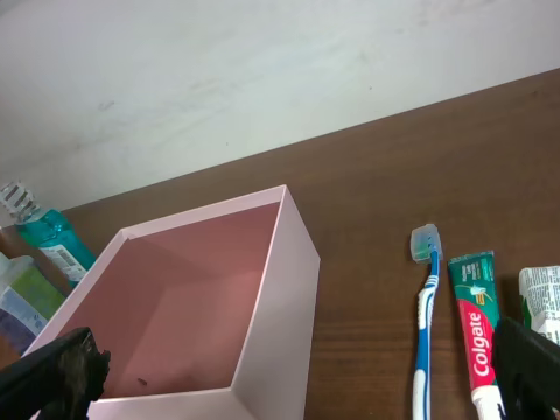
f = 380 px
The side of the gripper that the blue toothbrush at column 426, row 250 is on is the right.
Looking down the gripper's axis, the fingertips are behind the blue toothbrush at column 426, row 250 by 20.5 centimeters.
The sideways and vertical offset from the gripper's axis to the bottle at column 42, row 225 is 26.5 centimeters left and 11.9 centimeters down.
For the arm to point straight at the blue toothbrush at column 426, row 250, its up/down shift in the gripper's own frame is 9.3 centimeters down.
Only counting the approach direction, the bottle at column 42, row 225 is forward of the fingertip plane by 29.8 centimeters.
